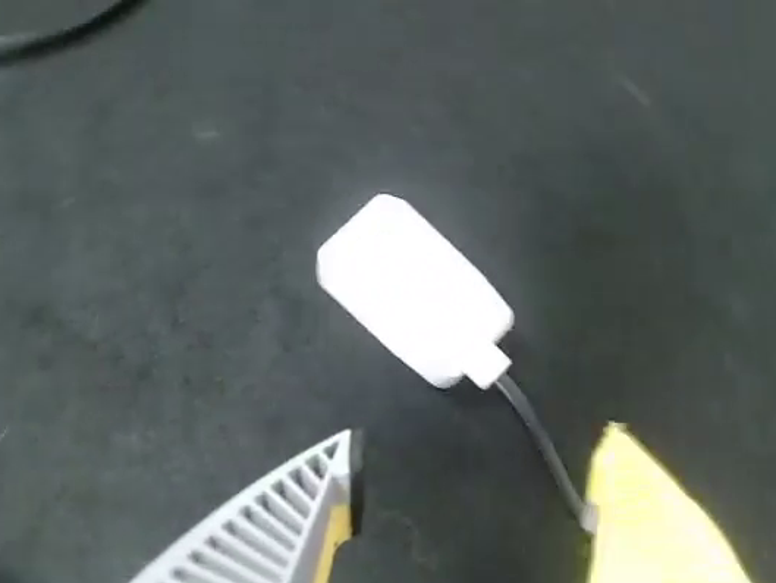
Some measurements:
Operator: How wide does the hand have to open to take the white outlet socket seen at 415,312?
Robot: The white outlet socket seen at 415,312 measures 0.034 m across.
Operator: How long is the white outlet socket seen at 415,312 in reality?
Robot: At its longest, the white outlet socket seen at 415,312 measures roughly 0.061 m.
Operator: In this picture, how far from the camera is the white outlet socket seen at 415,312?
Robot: The depth of the white outlet socket seen at 415,312 is 0.184 m.
